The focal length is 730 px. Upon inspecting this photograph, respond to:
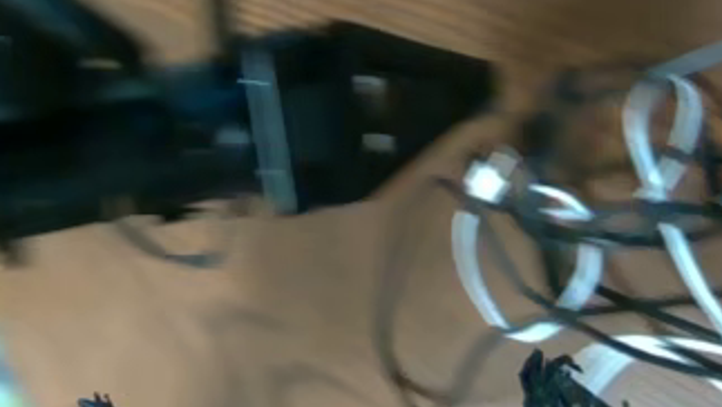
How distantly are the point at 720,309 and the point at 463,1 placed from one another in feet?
0.773

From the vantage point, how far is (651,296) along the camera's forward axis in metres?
0.344

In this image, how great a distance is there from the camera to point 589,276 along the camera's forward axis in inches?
14.39

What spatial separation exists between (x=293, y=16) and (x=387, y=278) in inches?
9.50

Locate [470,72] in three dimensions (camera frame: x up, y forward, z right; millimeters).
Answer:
(51, 286, 42)

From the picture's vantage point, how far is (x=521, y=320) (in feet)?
1.268

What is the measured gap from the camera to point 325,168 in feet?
0.835

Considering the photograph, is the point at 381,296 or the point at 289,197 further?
the point at 381,296

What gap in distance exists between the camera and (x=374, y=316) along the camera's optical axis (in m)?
0.455

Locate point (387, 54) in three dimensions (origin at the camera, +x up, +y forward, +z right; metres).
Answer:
(0.054, 0.263, 0.009)

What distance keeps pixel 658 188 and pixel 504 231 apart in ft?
0.276

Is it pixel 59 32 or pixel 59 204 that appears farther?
pixel 59 204

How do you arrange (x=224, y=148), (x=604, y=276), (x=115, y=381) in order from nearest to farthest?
(x=224, y=148), (x=604, y=276), (x=115, y=381)

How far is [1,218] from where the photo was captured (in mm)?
237

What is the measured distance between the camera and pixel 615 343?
13.80 inches

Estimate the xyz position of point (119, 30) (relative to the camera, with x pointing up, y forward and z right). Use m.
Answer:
(0.058, 0.237, -0.082)

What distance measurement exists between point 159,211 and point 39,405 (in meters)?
0.594

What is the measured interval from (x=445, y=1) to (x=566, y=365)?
238 millimetres

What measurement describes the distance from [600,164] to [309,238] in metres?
0.212

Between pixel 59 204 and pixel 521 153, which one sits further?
pixel 521 153

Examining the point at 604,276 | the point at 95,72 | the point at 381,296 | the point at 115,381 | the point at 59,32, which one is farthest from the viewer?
the point at 115,381

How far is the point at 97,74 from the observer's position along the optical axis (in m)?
0.234

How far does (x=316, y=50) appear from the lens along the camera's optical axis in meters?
0.253
